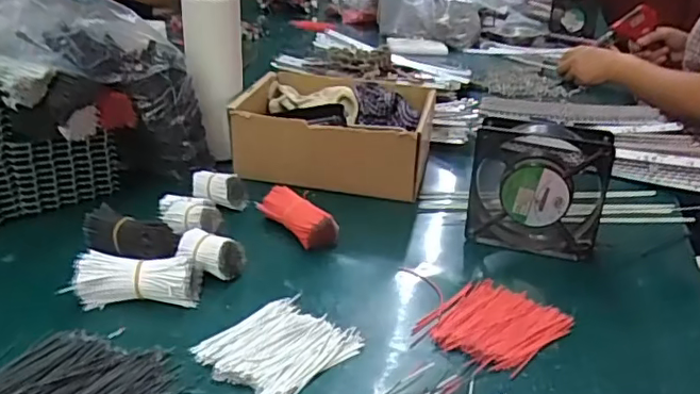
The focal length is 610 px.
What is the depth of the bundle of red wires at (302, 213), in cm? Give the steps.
Endpoints: (269, 191), (334, 244)
Actual span: about 8.1 cm
Apparent span = sqrt((334 - 269)^2 + (244 - 191)^2) = 84 px
Distance from the camera = focal length * actual span / apparent span = 610 * 8.1 / 84 = 58.8 cm
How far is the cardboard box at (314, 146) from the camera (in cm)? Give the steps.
Endpoints: (227, 114), (430, 141)
Actual span: about 24.3 cm
Apparent span = sqrt((430 - 227)^2 + (141 - 114)^2) = 205 px
Distance from the camera = focal length * actual span / apparent span = 610 * 24.3 / 205 = 72.3 cm
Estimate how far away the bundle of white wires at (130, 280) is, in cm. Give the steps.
Endpoints: (57, 292), (199, 301)
Actual span: about 11.2 cm
Apparent span = sqrt((199 - 57)^2 + (301 - 292)^2) = 142 px
Distance from the camera = focal length * actual span / apparent span = 610 * 11.2 / 142 = 48.1 cm
